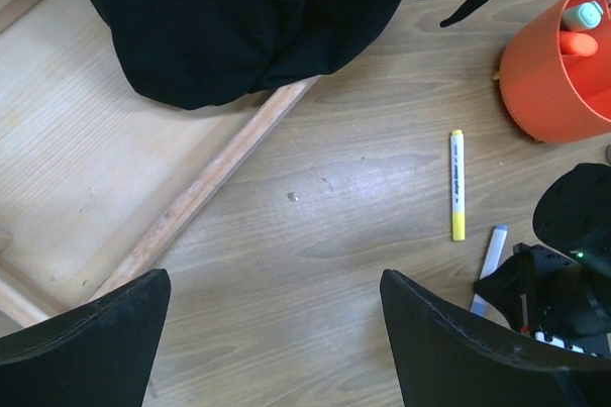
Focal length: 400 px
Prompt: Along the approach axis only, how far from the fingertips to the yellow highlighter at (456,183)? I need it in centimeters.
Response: Around 23.2cm

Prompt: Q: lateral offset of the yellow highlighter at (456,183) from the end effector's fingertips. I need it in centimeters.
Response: 18.9cm to the right

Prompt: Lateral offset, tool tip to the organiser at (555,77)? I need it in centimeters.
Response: 26.3cm to the right

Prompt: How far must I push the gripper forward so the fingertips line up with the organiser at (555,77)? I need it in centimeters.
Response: Around 27.3cm

